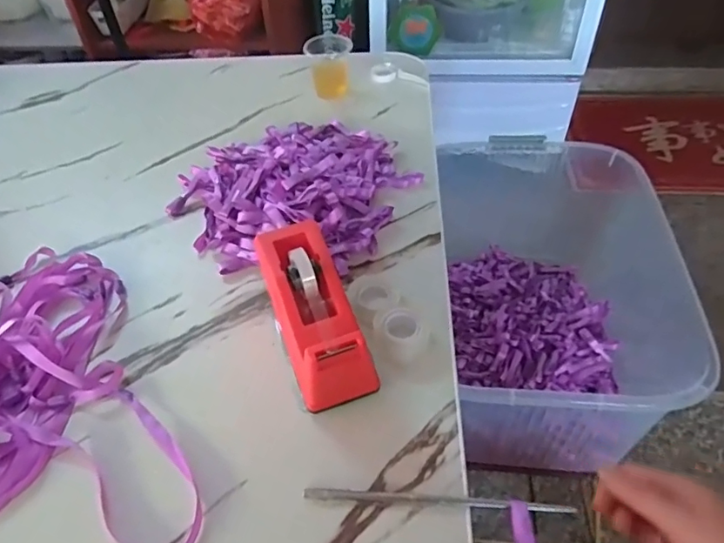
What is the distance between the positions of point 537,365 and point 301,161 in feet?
1.527

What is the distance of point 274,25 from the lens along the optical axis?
157.6 centimetres

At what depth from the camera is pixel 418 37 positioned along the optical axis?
1.506m

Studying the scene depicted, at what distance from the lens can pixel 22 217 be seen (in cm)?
58.6

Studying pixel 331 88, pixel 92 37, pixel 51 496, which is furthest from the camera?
pixel 92 37

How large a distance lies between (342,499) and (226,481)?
0.086 meters

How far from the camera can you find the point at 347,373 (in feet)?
1.279

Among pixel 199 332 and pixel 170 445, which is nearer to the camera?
pixel 170 445

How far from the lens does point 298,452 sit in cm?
39.4

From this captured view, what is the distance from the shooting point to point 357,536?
1.162ft

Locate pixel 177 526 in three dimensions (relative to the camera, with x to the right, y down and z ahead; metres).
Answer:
(-0.128, 0.175, 0.355)

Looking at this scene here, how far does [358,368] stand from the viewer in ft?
1.288

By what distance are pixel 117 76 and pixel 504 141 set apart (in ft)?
2.108

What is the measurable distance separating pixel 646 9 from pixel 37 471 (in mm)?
2755

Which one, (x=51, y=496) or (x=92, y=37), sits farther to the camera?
(x=92, y=37)

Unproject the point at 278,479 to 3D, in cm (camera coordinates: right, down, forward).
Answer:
(-6.2, 15.2, 38.2)

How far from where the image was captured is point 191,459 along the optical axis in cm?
38.8

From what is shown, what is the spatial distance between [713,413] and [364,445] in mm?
1133

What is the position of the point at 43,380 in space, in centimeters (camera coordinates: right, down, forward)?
(-26.9, 9.2, 42.7)

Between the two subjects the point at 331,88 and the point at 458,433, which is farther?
the point at 331,88

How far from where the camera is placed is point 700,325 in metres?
0.632

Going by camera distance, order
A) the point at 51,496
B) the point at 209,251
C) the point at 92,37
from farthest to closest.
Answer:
the point at 92,37 → the point at 209,251 → the point at 51,496

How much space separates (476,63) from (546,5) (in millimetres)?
236
